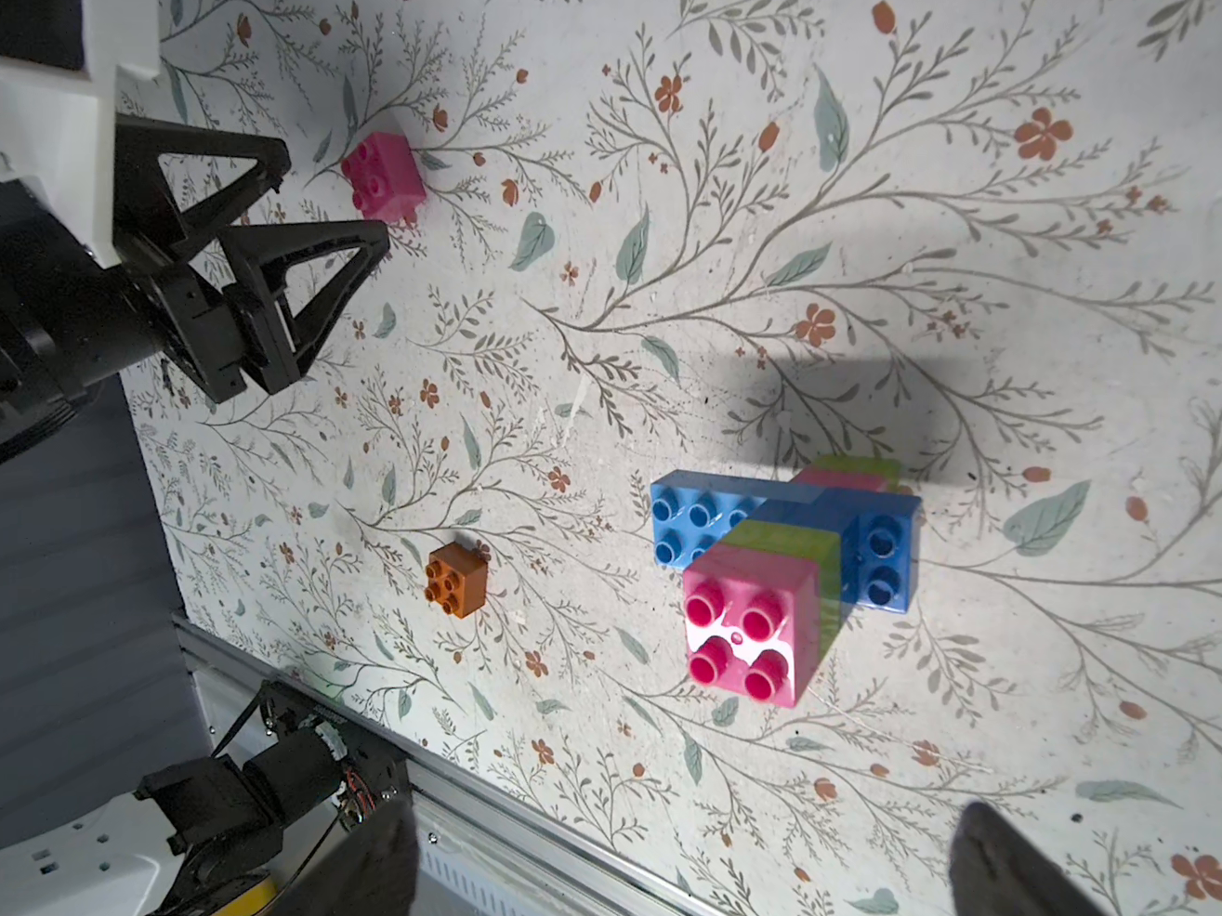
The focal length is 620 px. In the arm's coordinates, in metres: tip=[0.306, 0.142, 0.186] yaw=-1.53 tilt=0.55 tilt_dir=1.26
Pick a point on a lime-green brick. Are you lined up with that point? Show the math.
Lime-green brick: pixel (806, 543)
Going straight down, the gripper lands at: (888, 552)
Gap right in the image: about -0.017 m
Gap up in the image: about 0.009 m
Image right, in the arm's axes = (cos(yaw), sin(yaw)) = (cos(-1.53), sin(-1.53)) = (0.041, -0.999)
Image up, in the arm's axes = (-sin(yaw), cos(yaw)) = (0.999, 0.041)
Move = gap right * image right + gap up * image up = -0.017 * (0.041, -0.999) + 0.009 * (0.999, 0.041) = (0.008, 0.017) m
New position = tip + move = (0.306, 0.142) + (0.008, 0.017) = (0.314, 0.159) m
Length of the move = sqrt(0.008^2 + 0.017^2) = 0.019 m
Lined up (within 0.02 m)? 0.019 < 0.02, so yes
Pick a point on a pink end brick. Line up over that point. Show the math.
Pink end brick: pixel (378, 168)
Going straight down, the gripper lands at: (888, 552)
Gap right in the image: about -0.277 m
Gap up in the image: about 0.128 m
Image right, in the arm's axes = (cos(yaw), sin(yaw)) = (cos(-1.53), sin(-1.53)) = (0.041, -0.999)
Image up, in the arm's axes = (-sin(yaw), cos(yaw)) = (0.999, 0.041)
Move = gap right * image right + gap up * image up = -0.277 * (0.041, -0.999) + 0.128 * (0.999, 0.041) = (0.117, 0.282) m
New position = tip + move = (0.306, 0.142) + (0.117, 0.282) = (0.423, 0.424) m
Length of the move = sqrt(0.117^2 + 0.282^2) = 0.305 m
Lined up to begin with (within 0.02 m)? 0.305 >= 0.02, so no
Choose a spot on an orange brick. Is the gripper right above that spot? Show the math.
Orange brick: pixel (453, 567)
Going straight down, the gripper lands at: (888, 552)
Gap right in the image: about -0.264 m
Gap up in the image: about -0.079 m
Image right, in the arm's axes = (cos(yaw), sin(yaw)) = (cos(-1.53), sin(-1.53)) = (0.041, -0.999)
Image up, in the arm's axes = (-sin(yaw), cos(yaw)) = (0.999, 0.041)
Move = gap right * image right + gap up * image up = -0.264 * (0.041, -0.999) + (-0.079) * (0.999, 0.041) = (-0.090, 0.260) m
New position = tip + move = (0.306, 0.142) + (-0.090, 0.260) = (0.216, 0.402) m
Length of the move = sqrt((-0.090)^2 + 0.260^2) = 0.275 m
Lined up (within 0.02 m)? 0.275 >= 0.02, so no
